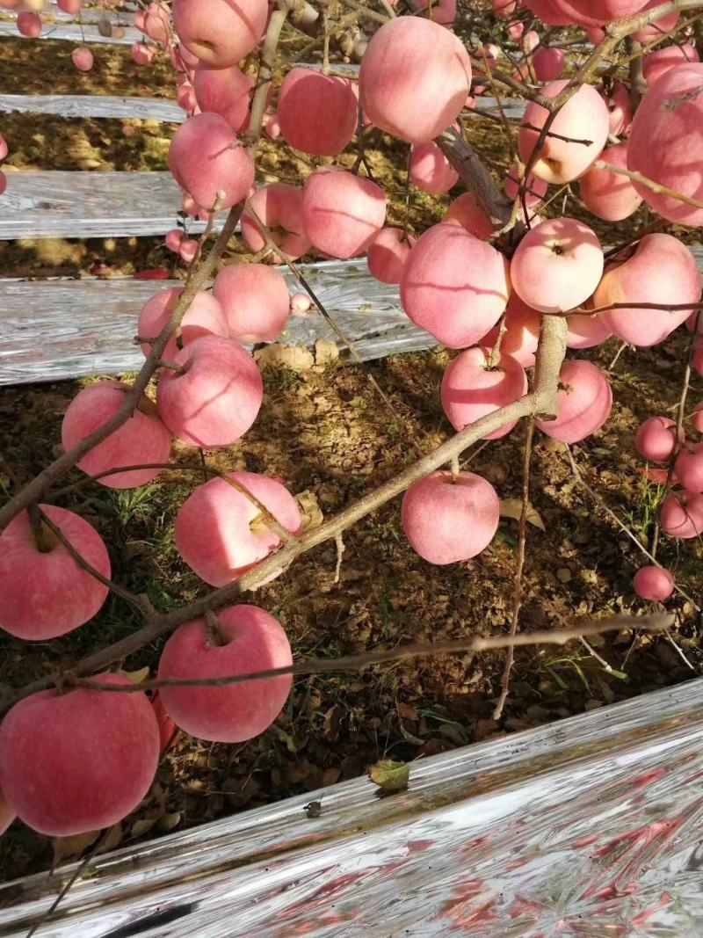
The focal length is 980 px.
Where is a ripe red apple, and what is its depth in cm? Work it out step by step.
Position in the image: (224, 659)
Edges: (192, 734), (264, 611)
Span in pixels = √((264 - 192)² + (734 - 611)²) = 143 px
True span ≈ 8.8 cm
Distance from the camera = focal length × true span / span in pixels = 980 × 8.8 / 143 = 60.3 cm
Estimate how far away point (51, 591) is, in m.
0.608
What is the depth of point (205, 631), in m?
0.599
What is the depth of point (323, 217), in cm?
74.8
